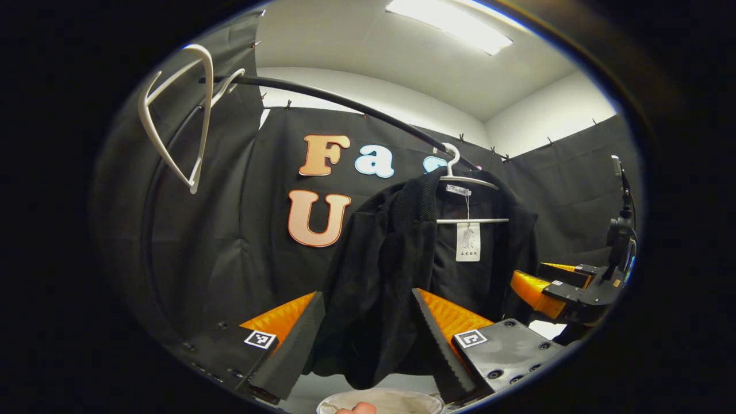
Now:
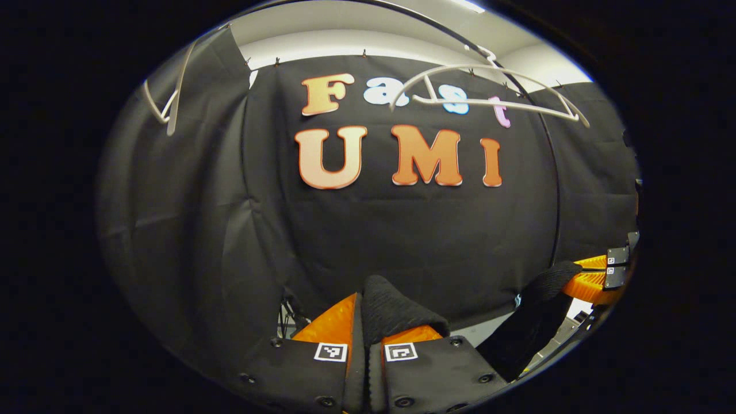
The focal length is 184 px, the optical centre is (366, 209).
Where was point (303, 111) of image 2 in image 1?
[300, 171]
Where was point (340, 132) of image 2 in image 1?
[328, 198]
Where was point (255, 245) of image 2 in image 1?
[238, 277]
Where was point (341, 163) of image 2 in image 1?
[324, 226]
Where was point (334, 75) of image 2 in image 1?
[334, 136]
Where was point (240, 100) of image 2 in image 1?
[248, 142]
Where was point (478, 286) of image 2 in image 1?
hidden
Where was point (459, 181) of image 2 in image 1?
hidden
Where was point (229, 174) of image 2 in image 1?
[227, 213]
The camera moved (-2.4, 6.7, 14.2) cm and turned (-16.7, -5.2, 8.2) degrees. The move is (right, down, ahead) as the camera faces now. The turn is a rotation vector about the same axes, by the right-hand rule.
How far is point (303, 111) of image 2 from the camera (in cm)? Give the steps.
Same point in image 1: (300, 171)
Lens distortion: too large to triangulate
Depth ≈ 71.6 cm
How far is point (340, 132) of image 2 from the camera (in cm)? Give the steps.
Same point in image 1: (328, 198)
Lens distortion: too large to triangulate
Depth ≈ 71.6 cm
